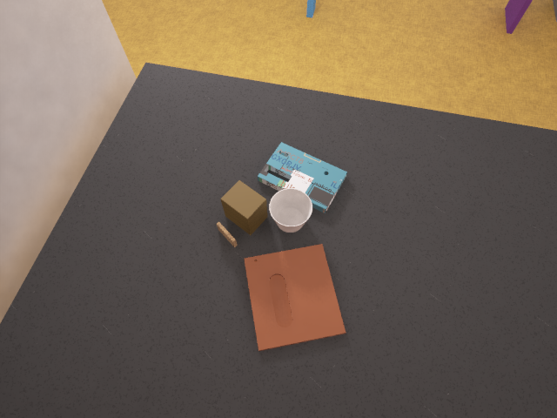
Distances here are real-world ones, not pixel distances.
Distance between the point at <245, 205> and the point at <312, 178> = 16.8 centimeters
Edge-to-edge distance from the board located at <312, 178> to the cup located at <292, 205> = 1.5 centimeters
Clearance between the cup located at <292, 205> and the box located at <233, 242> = 8.0 centimeters
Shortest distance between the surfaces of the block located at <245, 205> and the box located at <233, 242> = 2.4 centimeters
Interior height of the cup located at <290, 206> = 5.3 centimeters
